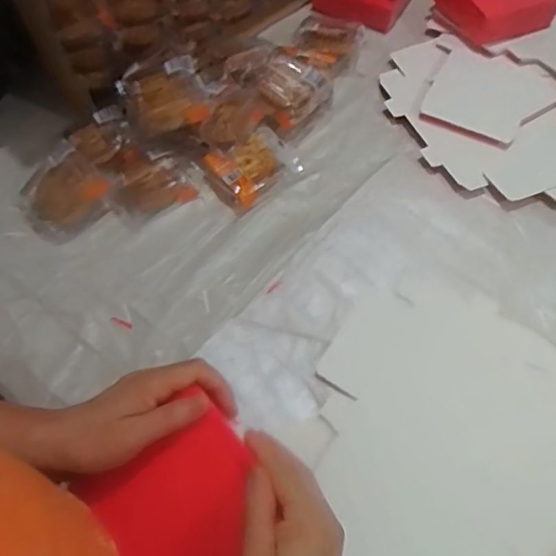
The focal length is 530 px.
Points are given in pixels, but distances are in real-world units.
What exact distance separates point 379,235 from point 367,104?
21.9 cm

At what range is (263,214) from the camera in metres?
0.657

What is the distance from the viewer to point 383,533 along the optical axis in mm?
473

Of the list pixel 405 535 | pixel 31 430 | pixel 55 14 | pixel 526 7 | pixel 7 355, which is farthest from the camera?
pixel 526 7

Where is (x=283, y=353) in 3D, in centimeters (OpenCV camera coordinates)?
(0.6, 8.1, 56.8)

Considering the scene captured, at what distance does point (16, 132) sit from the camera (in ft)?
2.386

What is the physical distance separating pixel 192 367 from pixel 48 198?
13.78 inches

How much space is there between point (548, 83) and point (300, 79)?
341 millimetres

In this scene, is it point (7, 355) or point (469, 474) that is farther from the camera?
point (7, 355)

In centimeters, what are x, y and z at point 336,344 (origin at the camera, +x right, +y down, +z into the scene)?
(6.2, 7.2, 56.7)

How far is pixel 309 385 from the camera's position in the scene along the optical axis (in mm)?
547

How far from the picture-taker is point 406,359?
0.553 metres

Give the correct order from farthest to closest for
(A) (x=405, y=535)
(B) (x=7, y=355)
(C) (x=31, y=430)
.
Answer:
1. (B) (x=7, y=355)
2. (A) (x=405, y=535)
3. (C) (x=31, y=430)

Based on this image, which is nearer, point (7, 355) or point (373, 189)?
point (7, 355)

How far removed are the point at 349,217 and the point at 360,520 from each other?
1.116 feet

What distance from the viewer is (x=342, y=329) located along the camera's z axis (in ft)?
1.886

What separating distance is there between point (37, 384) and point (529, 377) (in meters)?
0.505

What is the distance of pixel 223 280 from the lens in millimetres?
610

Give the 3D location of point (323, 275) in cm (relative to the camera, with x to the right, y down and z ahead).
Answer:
(5.3, -0.3, 61.1)

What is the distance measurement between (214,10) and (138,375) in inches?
24.50

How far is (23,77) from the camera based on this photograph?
0.750 meters

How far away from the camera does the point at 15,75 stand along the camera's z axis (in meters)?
0.745

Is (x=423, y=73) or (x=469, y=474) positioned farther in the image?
(x=423, y=73)
